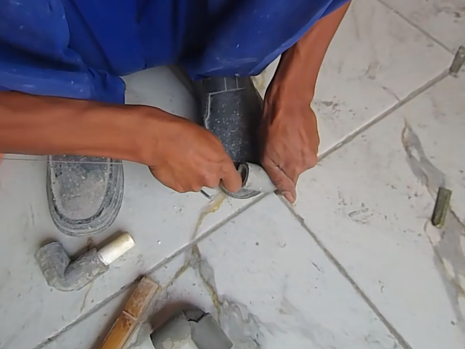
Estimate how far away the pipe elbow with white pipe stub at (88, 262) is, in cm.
35.5
